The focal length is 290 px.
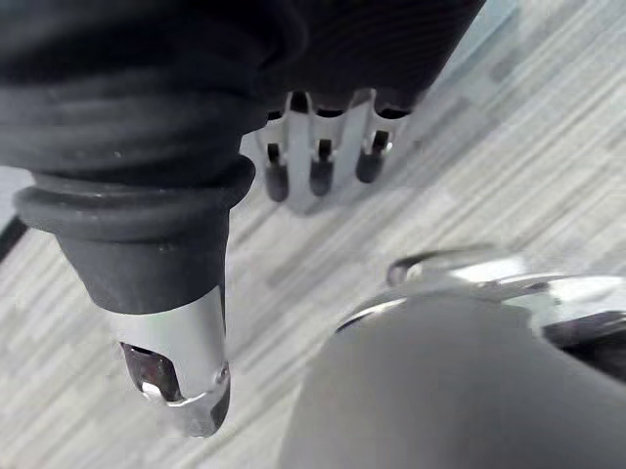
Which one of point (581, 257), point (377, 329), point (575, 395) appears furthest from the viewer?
point (581, 257)

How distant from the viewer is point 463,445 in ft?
0.379

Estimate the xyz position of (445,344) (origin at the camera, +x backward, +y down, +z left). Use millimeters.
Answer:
(-151, 51, -73)

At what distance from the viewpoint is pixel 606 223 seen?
43.1 cm

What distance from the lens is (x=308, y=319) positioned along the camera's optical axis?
55.4cm

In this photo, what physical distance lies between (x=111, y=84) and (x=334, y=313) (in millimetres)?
531

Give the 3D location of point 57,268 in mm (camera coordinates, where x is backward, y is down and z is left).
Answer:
(-786, 58, 665)

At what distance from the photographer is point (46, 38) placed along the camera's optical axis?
1.18 inches

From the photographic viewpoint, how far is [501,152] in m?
0.477

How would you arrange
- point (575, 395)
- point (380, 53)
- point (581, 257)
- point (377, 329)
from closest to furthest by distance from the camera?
point (380, 53) → point (575, 395) → point (377, 329) → point (581, 257)

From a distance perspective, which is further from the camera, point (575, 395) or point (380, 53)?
point (575, 395)

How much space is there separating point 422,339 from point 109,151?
0.537ft

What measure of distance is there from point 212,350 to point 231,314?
1.904 ft

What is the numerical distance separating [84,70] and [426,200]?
53.2 centimetres

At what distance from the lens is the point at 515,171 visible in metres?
0.470

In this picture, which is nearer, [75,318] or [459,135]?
[459,135]

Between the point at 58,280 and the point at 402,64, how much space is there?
99.4 cm

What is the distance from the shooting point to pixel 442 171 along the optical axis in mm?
501

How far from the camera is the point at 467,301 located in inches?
8.21

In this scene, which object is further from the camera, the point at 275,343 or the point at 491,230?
the point at 275,343

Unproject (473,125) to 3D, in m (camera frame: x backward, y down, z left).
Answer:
(-0.493, -0.204, -0.286)

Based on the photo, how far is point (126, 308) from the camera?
0.047 meters

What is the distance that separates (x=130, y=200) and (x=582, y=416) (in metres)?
0.177
